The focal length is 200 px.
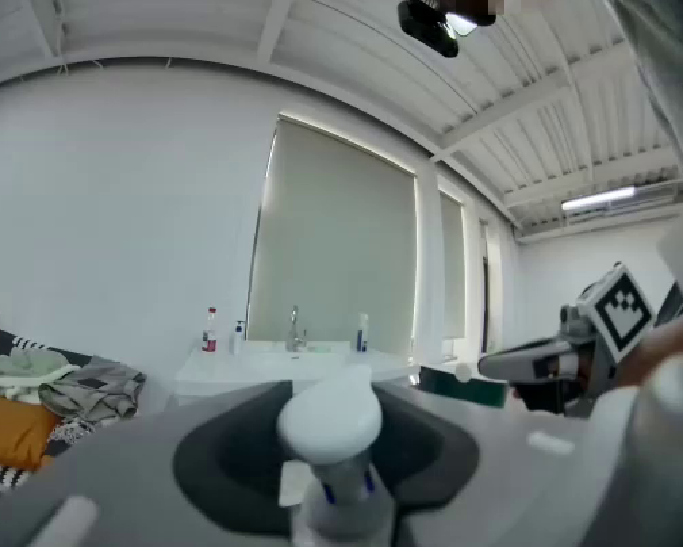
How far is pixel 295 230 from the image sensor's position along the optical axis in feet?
4.623

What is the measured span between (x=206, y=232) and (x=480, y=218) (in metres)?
3.834

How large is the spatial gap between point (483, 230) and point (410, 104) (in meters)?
2.496

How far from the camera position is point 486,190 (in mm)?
2719

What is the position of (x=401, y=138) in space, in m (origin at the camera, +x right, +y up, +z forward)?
(0.678, 1.478, 2.014)

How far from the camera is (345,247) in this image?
5.309ft

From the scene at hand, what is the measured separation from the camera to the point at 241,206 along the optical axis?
1072 mm

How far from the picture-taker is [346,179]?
1714 millimetres

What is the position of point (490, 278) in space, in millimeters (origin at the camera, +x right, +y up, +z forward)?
(2530, -63, 3123)

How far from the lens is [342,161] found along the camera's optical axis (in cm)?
172.1

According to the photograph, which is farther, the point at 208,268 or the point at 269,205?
the point at 269,205

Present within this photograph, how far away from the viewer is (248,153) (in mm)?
1127

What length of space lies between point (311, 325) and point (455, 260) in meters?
2.136

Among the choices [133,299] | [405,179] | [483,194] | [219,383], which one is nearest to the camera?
[219,383]

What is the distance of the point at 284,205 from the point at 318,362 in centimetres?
107.0

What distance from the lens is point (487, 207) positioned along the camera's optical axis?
3074 mm

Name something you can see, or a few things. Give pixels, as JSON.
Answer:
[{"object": "white-capped clear plastic bottle", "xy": [332, 433]}]

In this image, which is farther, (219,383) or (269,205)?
(269,205)
